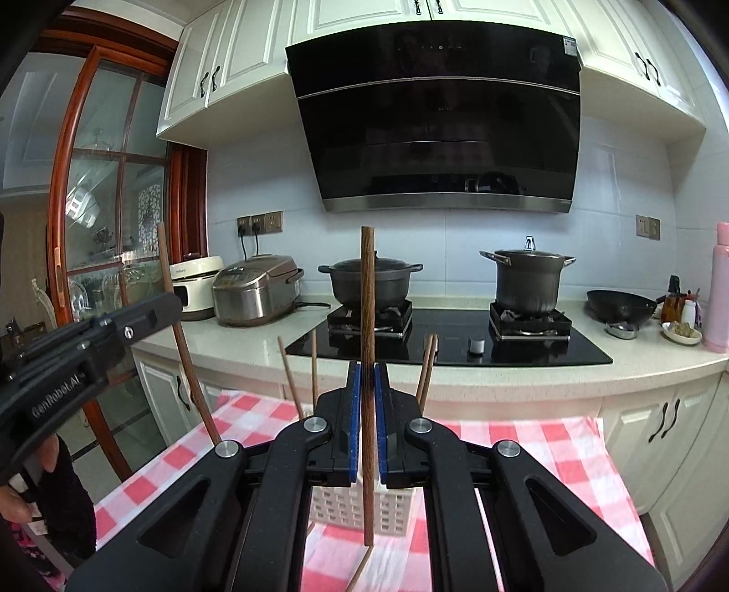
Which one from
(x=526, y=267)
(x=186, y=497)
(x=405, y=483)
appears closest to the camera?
(x=186, y=497)

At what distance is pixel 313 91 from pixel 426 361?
0.853 m

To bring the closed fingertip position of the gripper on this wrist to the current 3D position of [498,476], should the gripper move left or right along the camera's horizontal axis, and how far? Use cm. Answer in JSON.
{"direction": "right", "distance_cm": 3.4}

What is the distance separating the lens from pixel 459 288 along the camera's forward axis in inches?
40.56

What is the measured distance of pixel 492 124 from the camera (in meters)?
0.662

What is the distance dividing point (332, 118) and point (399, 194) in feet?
1.134

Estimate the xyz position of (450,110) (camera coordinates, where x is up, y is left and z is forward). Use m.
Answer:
(0.566, -0.250, 0.669)

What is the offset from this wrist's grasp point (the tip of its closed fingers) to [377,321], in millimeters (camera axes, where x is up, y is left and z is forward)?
(-16, -29, 625)

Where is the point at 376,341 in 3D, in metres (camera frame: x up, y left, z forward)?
(-0.101, -0.026, 0.706)

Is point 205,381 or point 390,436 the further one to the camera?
point 205,381

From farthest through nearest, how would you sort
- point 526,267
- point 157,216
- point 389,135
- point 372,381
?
point 157,216
point 389,135
point 526,267
point 372,381

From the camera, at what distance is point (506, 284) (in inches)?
27.04

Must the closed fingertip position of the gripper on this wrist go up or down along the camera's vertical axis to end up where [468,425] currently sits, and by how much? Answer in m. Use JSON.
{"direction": "down", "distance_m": 0.206}

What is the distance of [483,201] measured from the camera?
33.37 inches

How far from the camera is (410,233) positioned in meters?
1.034

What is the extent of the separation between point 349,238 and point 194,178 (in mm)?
937

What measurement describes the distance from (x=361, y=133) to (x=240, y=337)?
0.731 meters

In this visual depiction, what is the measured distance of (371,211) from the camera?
3.454ft

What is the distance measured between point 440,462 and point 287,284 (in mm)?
960

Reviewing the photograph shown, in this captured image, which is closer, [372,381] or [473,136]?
[372,381]

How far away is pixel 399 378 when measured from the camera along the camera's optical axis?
0.518 metres

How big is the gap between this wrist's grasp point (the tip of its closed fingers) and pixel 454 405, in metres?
0.441

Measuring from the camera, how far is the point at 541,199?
779mm

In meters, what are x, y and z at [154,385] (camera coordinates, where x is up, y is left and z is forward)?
(-0.321, 0.808, 0.814)

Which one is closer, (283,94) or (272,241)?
(283,94)

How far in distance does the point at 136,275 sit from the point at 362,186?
128.0cm

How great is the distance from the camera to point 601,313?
0.712 m
